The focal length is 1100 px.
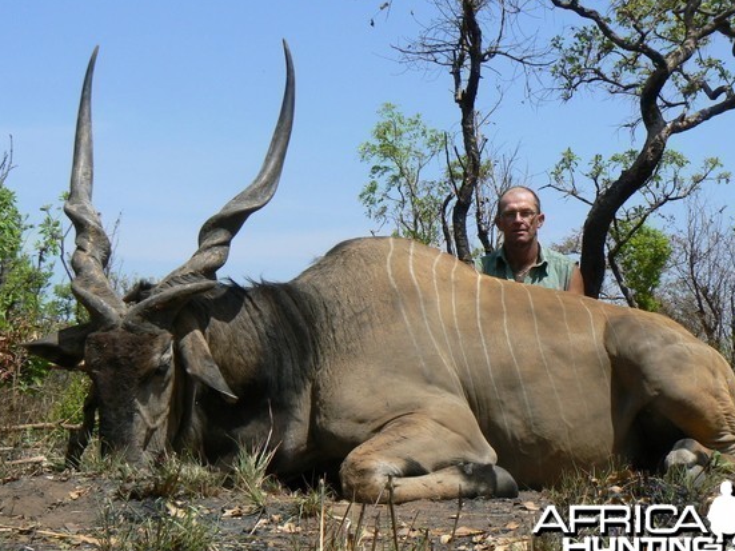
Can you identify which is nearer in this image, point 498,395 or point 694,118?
point 498,395

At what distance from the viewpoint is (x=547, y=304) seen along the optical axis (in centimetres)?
465

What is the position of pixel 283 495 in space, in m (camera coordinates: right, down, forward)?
(-0.30, 0.78, 3.89)

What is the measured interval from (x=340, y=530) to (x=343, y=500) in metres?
1.51

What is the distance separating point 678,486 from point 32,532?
6.52 ft

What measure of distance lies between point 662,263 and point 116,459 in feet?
36.0

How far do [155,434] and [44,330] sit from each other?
131 inches

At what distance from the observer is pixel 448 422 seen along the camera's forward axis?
4.15 meters

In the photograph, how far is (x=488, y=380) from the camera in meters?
4.42

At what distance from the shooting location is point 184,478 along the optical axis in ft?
11.9

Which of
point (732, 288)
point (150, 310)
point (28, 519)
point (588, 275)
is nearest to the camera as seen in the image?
point (28, 519)

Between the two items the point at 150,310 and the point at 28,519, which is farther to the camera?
the point at 150,310

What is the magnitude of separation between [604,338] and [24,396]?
2958 mm

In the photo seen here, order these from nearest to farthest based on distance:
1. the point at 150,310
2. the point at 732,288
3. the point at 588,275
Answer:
the point at 150,310, the point at 588,275, the point at 732,288

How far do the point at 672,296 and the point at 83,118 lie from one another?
40.5ft

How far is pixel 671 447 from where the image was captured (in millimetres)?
4557

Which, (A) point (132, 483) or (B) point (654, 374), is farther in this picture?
(B) point (654, 374)

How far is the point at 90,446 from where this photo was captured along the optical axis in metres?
4.02

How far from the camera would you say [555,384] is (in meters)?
4.49

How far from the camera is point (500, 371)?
445 cm

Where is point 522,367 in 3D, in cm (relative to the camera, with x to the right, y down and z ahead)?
(63, 38, 448)

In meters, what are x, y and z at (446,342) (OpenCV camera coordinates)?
(0.32, 0.27, 4.40)

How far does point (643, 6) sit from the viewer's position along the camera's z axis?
11241mm
